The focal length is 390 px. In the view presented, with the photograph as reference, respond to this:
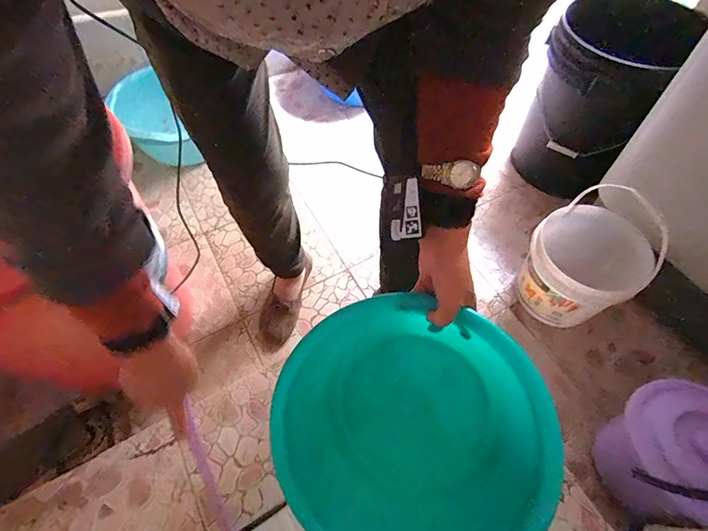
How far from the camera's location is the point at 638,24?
107.4cm

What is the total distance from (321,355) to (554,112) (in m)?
0.97

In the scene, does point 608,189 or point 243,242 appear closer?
point 608,189

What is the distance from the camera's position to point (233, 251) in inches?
44.12

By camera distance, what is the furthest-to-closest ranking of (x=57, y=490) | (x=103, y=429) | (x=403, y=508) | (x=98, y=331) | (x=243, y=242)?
(x=243, y=242) → (x=103, y=429) → (x=57, y=490) → (x=403, y=508) → (x=98, y=331)

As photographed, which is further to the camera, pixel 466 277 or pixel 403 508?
pixel 403 508

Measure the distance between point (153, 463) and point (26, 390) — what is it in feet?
1.12

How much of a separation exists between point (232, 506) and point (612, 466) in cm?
67.3

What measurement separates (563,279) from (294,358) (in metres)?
0.64

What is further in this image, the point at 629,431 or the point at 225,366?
the point at 225,366

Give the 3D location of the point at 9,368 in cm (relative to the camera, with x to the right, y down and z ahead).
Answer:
(-70.8, 21.2, 79.7)

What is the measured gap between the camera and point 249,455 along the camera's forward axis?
733mm

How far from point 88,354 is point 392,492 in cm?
76.2

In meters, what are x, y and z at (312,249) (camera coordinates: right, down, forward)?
(-0.120, -0.046, 1.120)

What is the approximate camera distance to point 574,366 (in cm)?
100.9

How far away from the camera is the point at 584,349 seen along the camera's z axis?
40.09 inches

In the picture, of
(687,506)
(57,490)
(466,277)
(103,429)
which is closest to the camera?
(466,277)

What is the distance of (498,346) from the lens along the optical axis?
0.49 meters

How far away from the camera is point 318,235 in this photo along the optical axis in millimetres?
1155

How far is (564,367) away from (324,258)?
0.71 meters

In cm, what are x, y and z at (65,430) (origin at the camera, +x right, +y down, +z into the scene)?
(-63.4, 36.4, 85.1)

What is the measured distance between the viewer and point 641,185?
2.608ft

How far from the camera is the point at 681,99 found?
728 millimetres
